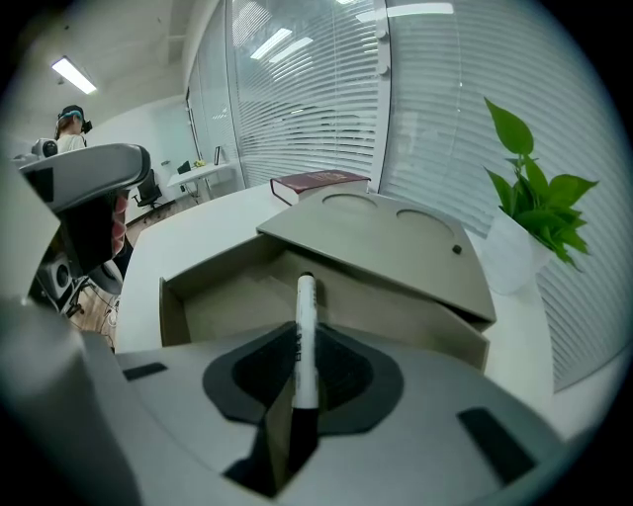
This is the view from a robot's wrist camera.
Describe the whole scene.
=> A gripper holds a white marker with a dark end in front of an open greyish box on a white table, with the box's lid resting across it. A dark red book and a leafy green plant in a white pot are also on the table, beside windows with blinds. In the background on the left, there is a person wearing something on their head, along with a desk and an office chair.
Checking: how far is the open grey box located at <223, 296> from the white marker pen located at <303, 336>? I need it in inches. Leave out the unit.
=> 3.7
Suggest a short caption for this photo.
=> Gripper holding a marker over a box
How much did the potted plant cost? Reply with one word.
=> Unknown
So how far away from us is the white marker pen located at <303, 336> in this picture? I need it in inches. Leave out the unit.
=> 4.1
